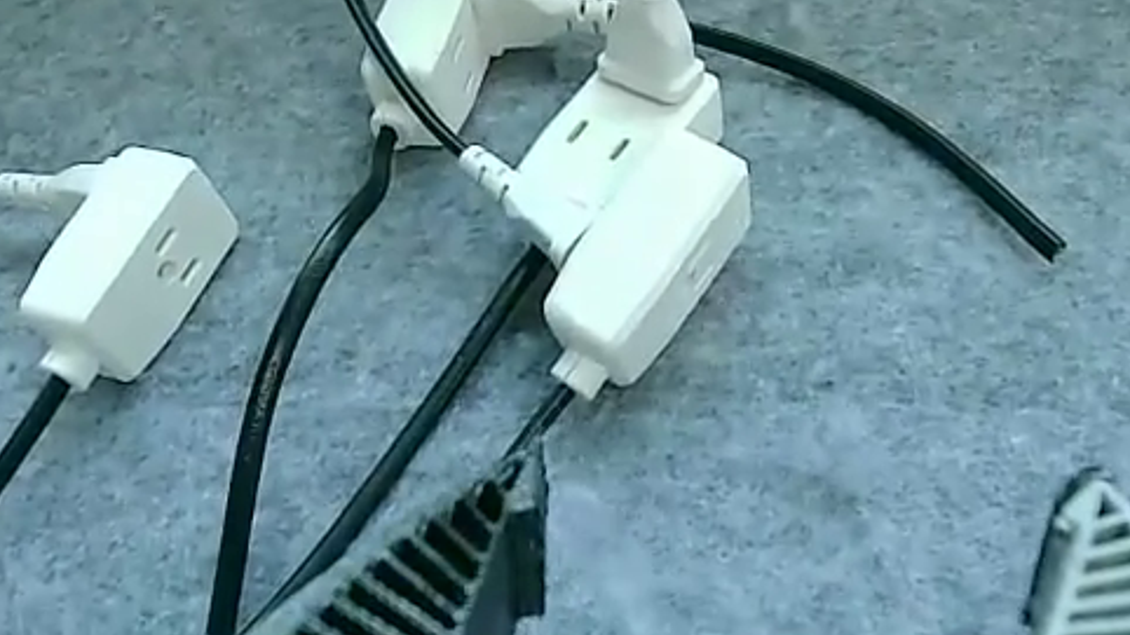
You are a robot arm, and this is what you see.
**Question:** how long is the white plug at (120, 280)
Use millimeters.
**Answer:** Along its longest axis, the white plug at (120, 280) measures 54 mm.

**Question:** What distance separates the white plug at (120, 280) from the camera (millimeters)?
**Answer:** The white plug at (120, 280) has a depth from the camera of 226 mm.

